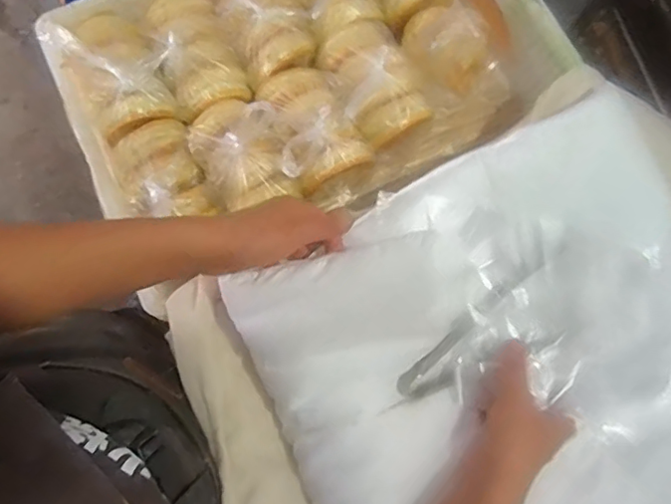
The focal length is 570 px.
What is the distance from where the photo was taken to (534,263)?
0.593 metres

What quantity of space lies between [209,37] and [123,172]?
20.9cm

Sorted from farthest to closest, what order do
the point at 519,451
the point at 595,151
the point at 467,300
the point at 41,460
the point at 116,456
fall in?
the point at 595,151 → the point at 467,300 → the point at 519,451 → the point at 116,456 → the point at 41,460

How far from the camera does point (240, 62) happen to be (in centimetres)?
72.2

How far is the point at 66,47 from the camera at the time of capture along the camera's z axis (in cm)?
67.1

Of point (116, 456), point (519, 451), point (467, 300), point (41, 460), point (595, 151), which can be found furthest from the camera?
point (595, 151)

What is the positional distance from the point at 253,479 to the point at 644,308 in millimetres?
441

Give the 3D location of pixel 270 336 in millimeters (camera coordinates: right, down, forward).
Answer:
(-60, 75, 513)

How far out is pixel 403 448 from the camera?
521 mm

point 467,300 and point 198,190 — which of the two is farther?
point 198,190

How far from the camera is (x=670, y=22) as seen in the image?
114.5 centimetres

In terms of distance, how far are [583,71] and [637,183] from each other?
5.86 inches

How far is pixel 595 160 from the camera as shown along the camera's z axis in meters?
0.646

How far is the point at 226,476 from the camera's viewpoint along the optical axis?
21.12 inches

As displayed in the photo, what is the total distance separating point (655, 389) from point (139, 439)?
493 millimetres

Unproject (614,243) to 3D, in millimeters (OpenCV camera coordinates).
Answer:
(303, -10, 634)

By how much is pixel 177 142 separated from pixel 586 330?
19.83 inches

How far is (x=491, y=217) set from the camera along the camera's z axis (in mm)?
592

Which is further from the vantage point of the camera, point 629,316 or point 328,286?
point 629,316

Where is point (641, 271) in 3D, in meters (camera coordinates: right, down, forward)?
(0.331, 0.020, 0.635)

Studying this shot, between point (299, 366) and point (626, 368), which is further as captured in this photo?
point (626, 368)

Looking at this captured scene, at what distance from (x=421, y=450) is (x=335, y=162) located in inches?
13.27

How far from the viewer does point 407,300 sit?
1.633 feet
